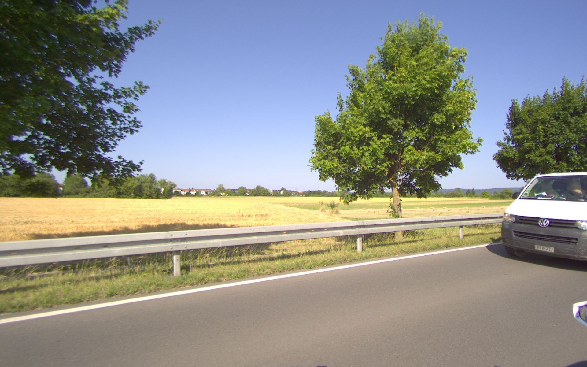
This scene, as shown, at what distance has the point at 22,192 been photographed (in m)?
7.31

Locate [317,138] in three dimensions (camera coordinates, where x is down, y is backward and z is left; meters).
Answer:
(-1.96, -13.08, -0.96)

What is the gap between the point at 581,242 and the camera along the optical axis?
6.09 meters

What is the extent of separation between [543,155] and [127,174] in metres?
21.5

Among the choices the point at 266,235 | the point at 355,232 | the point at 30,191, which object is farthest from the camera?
the point at 30,191

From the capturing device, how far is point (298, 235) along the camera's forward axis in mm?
6050

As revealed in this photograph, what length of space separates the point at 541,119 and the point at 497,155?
337 cm

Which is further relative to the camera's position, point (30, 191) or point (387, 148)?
point (387, 148)

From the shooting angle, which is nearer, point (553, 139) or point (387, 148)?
point (387, 148)

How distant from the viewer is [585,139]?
1664 centimetres

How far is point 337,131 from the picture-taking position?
1097 cm

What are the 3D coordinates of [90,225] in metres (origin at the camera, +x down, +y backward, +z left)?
(1.97, -15.58, 10.60)

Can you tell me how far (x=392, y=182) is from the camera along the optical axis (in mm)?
12160

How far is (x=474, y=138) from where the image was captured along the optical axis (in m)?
9.02

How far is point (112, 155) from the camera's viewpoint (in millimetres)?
8561

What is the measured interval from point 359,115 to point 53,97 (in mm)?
8468

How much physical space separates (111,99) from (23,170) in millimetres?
2748

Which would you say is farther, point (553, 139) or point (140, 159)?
point (553, 139)

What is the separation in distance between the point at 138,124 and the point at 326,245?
33.5ft

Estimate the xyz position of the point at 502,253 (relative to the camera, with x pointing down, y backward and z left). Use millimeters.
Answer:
(1477, -6877, -4724)

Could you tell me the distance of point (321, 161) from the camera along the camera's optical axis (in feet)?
34.3

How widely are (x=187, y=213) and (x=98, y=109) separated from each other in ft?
66.3

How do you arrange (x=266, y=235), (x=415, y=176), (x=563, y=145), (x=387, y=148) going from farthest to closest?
(x=563, y=145) > (x=415, y=176) > (x=387, y=148) > (x=266, y=235)
